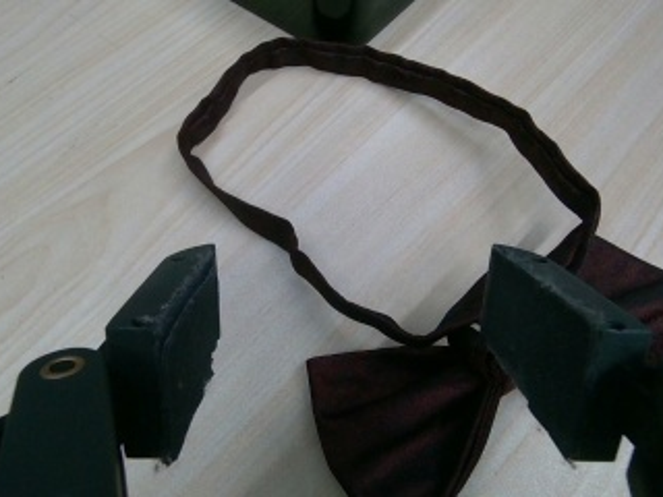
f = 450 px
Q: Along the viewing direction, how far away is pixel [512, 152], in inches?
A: Estimated at 7.2 inches.
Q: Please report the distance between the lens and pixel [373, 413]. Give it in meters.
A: 0.132 meters or so.
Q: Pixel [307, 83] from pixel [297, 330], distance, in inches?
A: I get 4.4 inches.
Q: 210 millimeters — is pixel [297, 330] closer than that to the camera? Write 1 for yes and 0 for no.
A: 1
